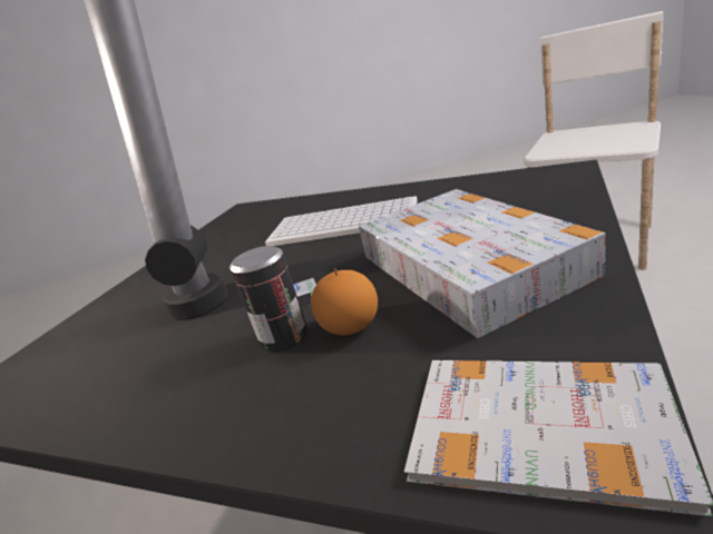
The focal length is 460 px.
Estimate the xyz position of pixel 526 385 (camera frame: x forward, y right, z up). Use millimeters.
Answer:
(422, 155, -108)

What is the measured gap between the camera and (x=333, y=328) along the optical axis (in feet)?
1.822

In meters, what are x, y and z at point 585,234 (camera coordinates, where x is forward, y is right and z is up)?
(0.552, 0.274, 0.039)

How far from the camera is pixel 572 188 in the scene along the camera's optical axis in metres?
0.846

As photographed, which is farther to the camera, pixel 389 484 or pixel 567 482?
pixel 389 484

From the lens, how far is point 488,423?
1.289 ft

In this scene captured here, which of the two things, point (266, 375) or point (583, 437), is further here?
point (266, 375)

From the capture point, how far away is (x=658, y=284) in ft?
5.386

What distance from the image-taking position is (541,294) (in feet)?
1.757

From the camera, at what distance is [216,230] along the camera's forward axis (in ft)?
3.690

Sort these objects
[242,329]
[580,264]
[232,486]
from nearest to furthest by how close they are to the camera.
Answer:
[232,486] → [580,264] → [242,329]

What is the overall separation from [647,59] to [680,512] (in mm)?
1939

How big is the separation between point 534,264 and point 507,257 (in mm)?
36

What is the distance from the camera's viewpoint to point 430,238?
2.115 feet

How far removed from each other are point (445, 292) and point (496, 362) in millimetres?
117

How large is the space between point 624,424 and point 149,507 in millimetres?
1313

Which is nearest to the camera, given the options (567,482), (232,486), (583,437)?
(567,482)

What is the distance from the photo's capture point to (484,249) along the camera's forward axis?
57.7 cm

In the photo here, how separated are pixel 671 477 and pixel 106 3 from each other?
2.418ft

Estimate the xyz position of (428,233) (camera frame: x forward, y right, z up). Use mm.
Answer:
(664, 103, 49)

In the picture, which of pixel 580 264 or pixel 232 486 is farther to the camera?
pixel 580 264

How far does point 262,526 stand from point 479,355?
92.0 cm

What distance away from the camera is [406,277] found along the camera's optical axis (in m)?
0.647
